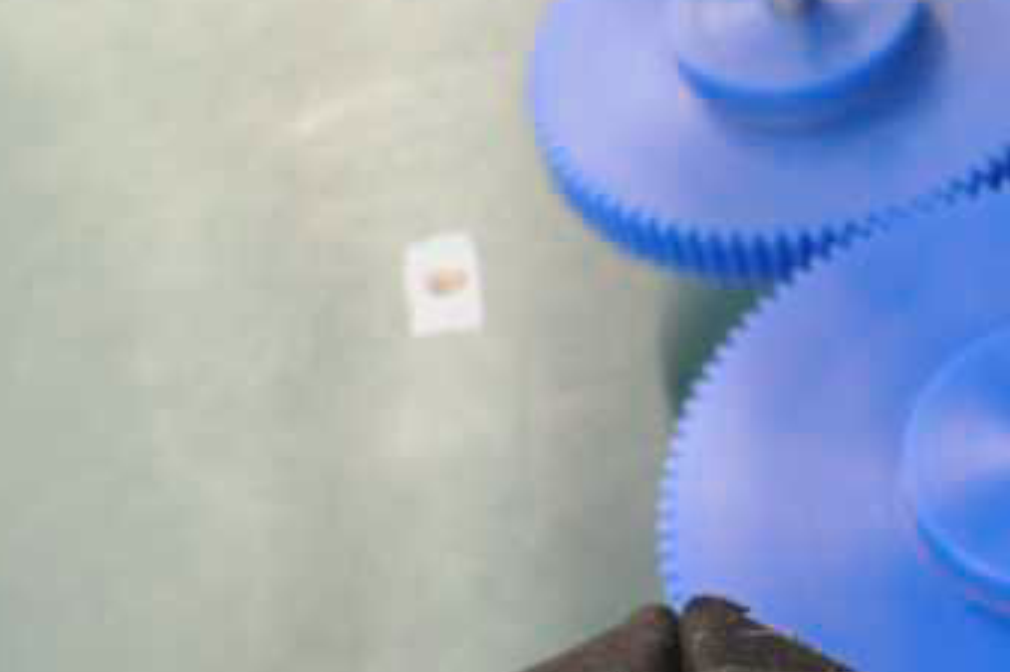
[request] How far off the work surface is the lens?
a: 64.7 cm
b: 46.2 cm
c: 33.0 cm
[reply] c
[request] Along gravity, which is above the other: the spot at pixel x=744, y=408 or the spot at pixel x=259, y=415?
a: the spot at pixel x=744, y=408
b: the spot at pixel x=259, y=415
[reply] a
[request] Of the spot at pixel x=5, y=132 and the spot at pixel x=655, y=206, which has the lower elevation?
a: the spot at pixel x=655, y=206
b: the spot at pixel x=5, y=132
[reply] b
